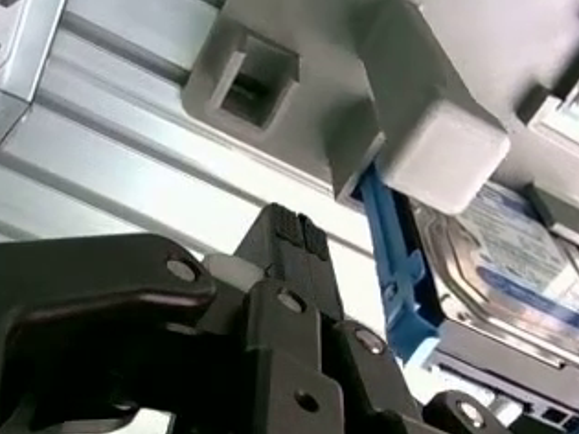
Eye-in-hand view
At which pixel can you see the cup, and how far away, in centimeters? I can't find the cup in this picture.
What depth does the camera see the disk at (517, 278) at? ~27.3 centimetres
